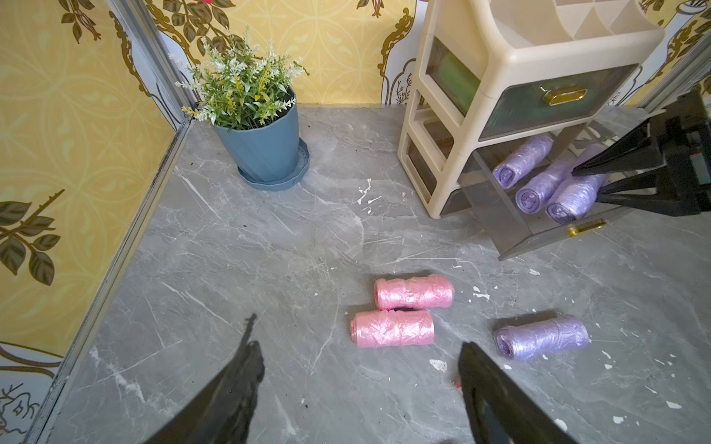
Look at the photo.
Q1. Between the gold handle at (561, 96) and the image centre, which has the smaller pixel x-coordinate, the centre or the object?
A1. The centre

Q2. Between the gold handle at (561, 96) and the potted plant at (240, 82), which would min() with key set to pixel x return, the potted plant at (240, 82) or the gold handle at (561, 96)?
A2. The potted plant

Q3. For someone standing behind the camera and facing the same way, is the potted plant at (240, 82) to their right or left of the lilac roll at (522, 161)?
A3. Left

